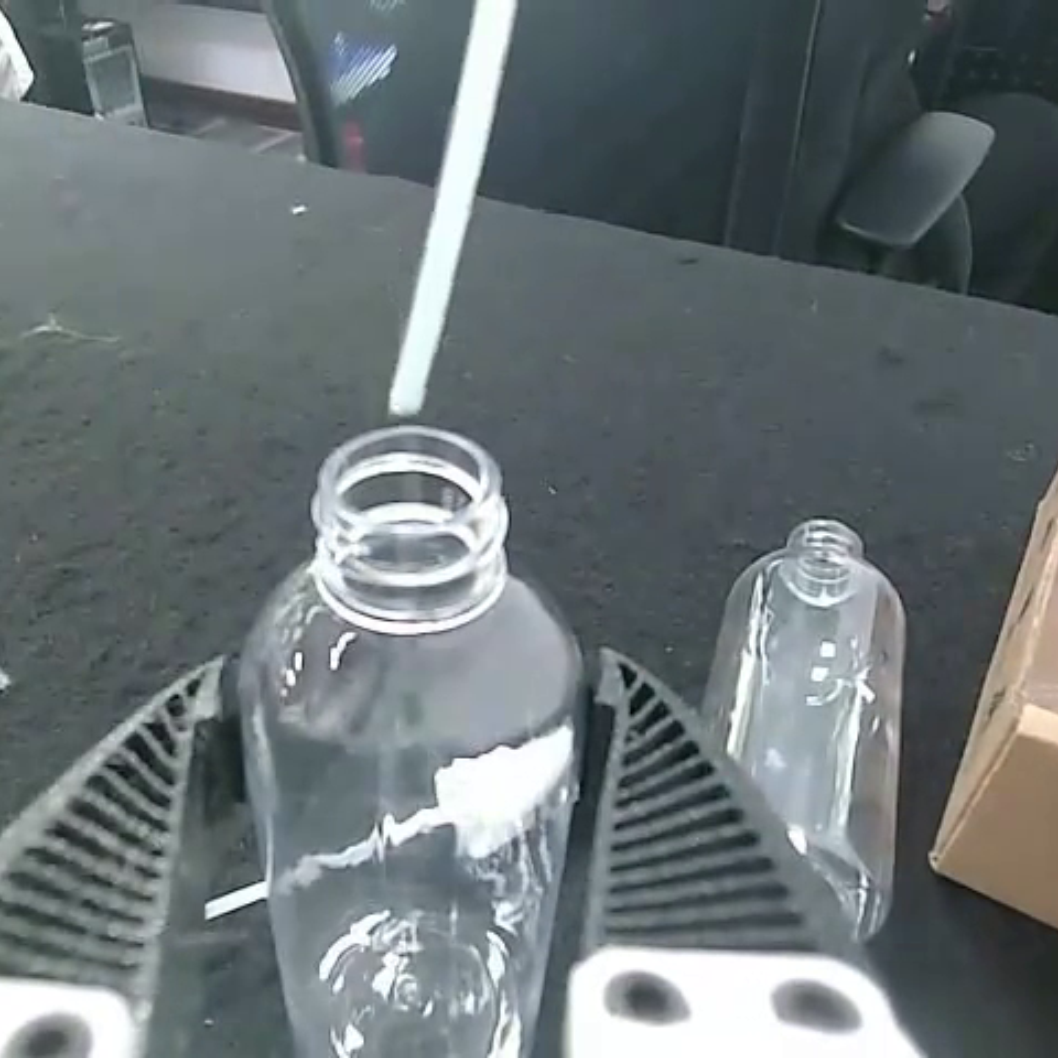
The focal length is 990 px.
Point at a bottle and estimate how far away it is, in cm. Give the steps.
Position in the image: (411, 673)
Edge pixels: (245, 741), (578, 741)
Span in the image = 578 - 245 = 333 px
Real span ≈ 4.0 cm
Depth = focal length * real span / span in the image = 990 * 4.0 / 333 = 11.9 cm
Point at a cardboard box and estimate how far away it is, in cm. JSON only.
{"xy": [1019, 836], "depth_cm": 20.6}
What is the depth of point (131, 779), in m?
0.109
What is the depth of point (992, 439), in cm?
35.1
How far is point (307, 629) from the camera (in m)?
0.118
